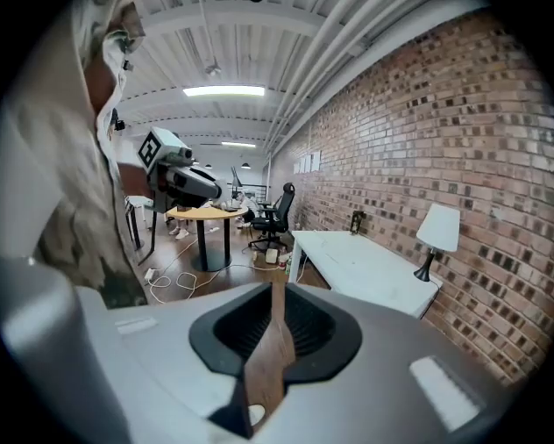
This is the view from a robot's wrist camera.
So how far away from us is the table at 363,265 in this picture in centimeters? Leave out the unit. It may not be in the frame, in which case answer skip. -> 56.0
